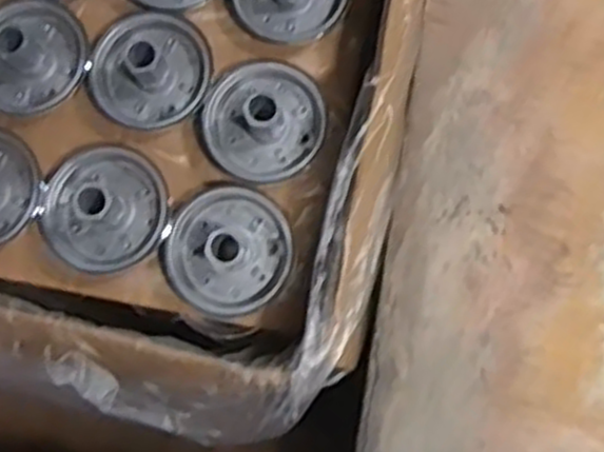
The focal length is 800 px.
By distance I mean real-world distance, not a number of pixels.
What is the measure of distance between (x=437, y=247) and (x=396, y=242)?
0.090ft

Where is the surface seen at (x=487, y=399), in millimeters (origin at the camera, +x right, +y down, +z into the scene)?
(118, 109, 528)

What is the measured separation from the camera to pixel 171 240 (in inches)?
23.26

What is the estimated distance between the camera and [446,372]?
0.53m

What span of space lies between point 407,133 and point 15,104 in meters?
0.30

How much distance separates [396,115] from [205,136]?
146 millimetres

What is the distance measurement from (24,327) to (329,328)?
7.80 inches

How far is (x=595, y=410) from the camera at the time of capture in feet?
1.72

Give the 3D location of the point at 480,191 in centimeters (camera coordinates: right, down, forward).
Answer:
(12.3, -2.5, 55.6)

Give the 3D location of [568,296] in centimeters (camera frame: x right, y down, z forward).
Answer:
(17.5, 4.5, 53.9)

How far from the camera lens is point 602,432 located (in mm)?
523

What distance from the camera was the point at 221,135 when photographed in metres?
0.60

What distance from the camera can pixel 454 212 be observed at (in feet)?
1.81

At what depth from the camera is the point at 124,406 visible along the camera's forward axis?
54.6 cm

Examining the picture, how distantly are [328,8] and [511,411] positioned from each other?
32.1cm

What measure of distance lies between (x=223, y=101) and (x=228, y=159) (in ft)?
0.14

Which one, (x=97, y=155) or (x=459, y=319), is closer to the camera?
(x=459, y=319)

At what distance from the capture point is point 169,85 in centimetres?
60.4

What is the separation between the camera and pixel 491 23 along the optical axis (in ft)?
1.91

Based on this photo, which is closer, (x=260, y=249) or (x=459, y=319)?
(x=459, y=319)

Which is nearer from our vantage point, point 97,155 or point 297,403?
point 297,403
